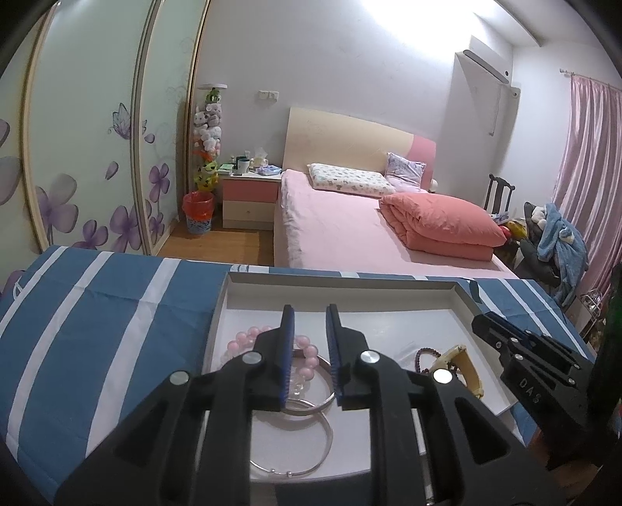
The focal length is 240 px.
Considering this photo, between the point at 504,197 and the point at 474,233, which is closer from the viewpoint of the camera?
the point at 474,233

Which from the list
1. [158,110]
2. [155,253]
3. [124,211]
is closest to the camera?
[124,211]

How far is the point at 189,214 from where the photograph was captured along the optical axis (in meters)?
1.669

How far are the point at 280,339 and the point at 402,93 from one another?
2455 mm

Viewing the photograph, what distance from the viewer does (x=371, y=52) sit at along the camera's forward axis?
1.532m

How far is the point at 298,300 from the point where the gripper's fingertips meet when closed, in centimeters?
14.6

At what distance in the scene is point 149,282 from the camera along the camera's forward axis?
0.852ft

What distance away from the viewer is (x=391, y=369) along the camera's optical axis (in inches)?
2.67

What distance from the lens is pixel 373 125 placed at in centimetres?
187.6

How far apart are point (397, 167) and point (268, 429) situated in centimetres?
220.3

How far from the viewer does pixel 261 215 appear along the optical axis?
188.9cm

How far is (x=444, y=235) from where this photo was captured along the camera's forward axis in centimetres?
107.2

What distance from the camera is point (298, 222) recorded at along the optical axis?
1.205m

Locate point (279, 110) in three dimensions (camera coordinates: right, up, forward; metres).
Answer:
(-0.263, 1.226, 1.767)

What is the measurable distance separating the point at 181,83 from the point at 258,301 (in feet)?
6.491

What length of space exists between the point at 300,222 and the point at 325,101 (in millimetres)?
1311

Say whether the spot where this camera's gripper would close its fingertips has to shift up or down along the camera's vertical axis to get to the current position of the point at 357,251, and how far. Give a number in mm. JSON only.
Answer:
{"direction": "up", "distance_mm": 46}

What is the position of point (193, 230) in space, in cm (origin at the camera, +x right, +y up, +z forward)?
(-93.4, 18.8, 174.3)

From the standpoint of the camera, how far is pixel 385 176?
201.5 cm

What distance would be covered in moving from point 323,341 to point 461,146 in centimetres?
281.9

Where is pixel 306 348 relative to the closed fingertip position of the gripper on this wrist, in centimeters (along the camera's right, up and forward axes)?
(-0.3, -5.1, 7.4)

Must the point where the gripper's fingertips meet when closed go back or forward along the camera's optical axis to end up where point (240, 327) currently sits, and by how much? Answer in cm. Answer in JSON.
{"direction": "forward", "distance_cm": 10.3}

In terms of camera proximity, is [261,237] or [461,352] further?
[261,237]

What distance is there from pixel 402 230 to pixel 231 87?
69.94 inches

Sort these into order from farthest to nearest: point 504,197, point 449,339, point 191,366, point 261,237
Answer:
point 504,197, point 261,237, point 449,339, point 191,366

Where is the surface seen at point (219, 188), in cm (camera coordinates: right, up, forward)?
(-76.6, 54.8, 185.9)

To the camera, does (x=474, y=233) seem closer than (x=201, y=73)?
Yes
